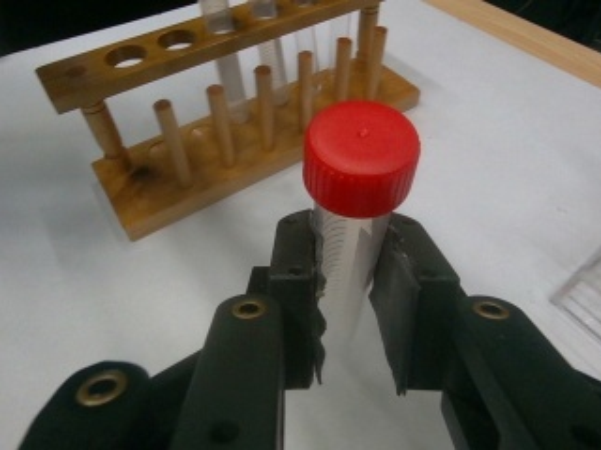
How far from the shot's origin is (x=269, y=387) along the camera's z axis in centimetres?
5.3

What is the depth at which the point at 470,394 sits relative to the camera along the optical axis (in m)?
0.069

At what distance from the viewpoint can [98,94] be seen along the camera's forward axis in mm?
209

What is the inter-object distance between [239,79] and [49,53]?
9.57 inches

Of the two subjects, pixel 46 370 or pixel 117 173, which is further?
pixel 117 173

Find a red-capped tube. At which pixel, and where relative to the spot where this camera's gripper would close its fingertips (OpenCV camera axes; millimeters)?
(357,201), offset (-2, -10, -53)

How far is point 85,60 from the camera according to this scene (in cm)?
21.8

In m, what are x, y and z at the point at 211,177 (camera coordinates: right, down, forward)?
(-0.057, -0.031, 0.262)

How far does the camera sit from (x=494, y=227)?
0.825 ft

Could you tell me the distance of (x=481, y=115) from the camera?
321 mm

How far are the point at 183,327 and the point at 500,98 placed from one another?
0.302 meters

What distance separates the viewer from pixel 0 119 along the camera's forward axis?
0.328m

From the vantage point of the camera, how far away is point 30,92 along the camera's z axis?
0.351 m

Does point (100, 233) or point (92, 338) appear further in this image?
point (100, 233)

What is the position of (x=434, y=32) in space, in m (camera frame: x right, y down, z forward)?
(0.135, -0.193, 0.405)

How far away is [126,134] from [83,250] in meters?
0.111

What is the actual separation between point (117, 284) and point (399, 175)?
21.3 centimetres

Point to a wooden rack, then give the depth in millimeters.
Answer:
[218,132], 242 millimeters
